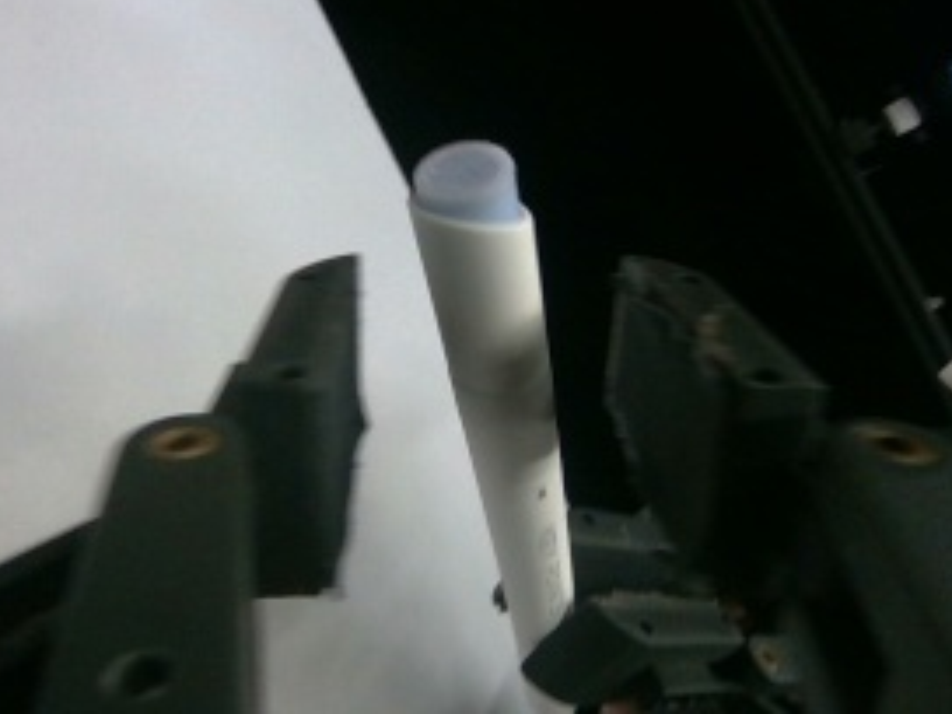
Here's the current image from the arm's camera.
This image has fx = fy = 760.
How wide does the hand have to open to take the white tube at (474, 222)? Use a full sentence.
The white tube at (474, 222) measures 0.011m across.
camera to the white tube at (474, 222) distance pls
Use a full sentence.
The white tube at (474, 222) sits 0.078m from the camera.
